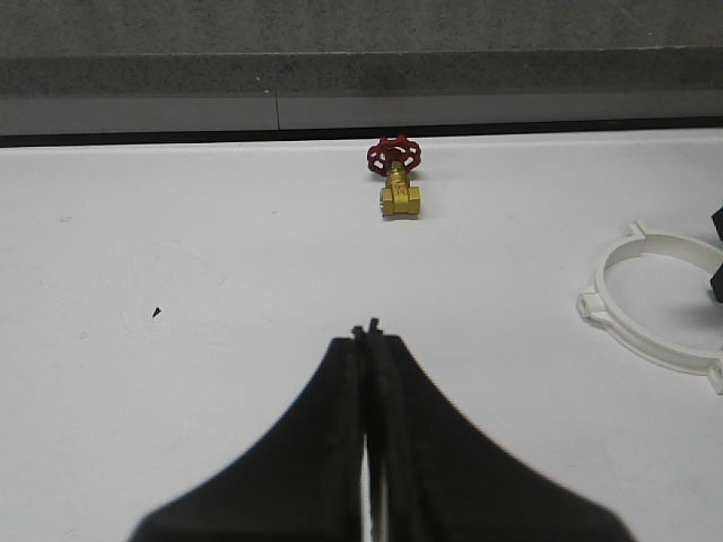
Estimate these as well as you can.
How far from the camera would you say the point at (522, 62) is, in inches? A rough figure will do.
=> Roughly 21 in.
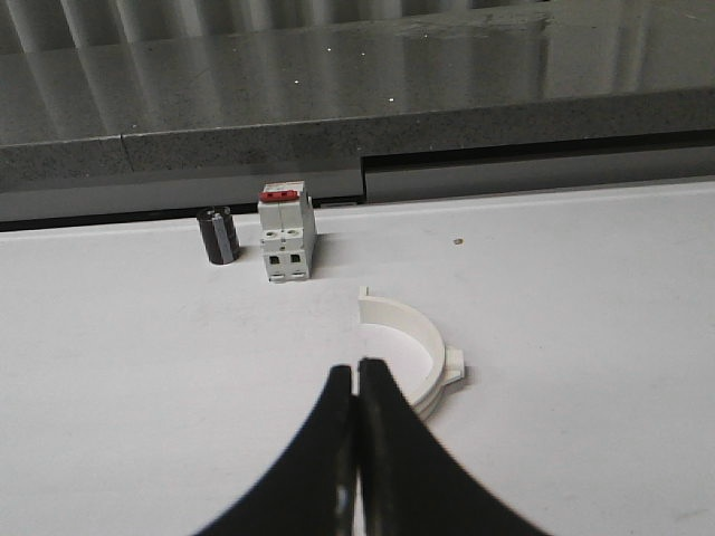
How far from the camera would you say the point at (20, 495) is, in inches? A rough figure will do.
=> Roughly 12 in.
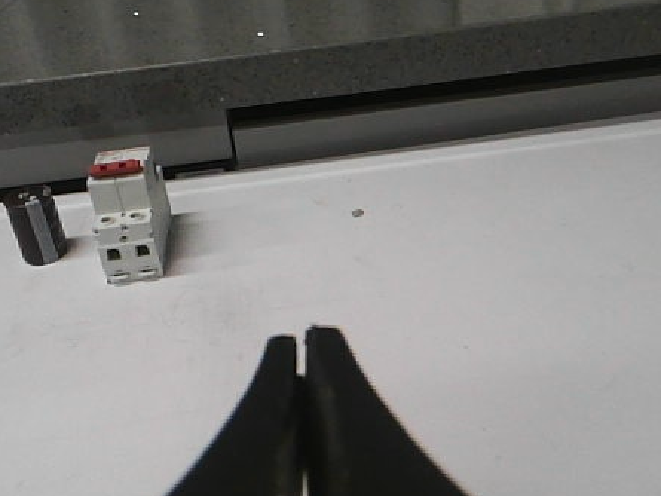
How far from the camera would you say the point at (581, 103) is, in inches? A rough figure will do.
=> Roughly 23 in.
